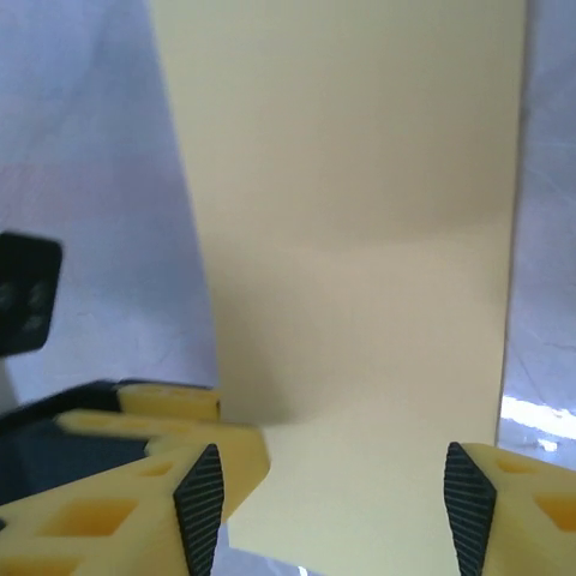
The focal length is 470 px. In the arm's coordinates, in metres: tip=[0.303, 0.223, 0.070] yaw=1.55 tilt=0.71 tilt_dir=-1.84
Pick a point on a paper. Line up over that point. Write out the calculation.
Paper: pixel (343, 228)
Where the gripper would land: (469, 357)
Gap right in the picture ≈ -0.047 m
Gap up in the picture ≈ 0.034 m
Picture right, in the arm's axes = (cos(yaw), sin(yaw)) = (cos(1.55), sin(1.55)) = (0.021, 1.000)
Picture up, in the arm's axes = (-sin(yaw), cos(yaw)) = (-1.000, 0.021)
Move = gap right × picture right + gap up × picture up = -0.047 × (0.021, 1.000) + 0.034 × (-1.000, 0.021) = (-0.035, -0.046) m
Target = tip + move = (0.303, 0.223) + (-0.035, -0.046) = (0.268, 0.177) m
Distance to move = √((-0.035)² + (-0.046)²) = 0.058 m
Lined up already (within 0.02 m)? 0.058 ≥ 0.02, so no
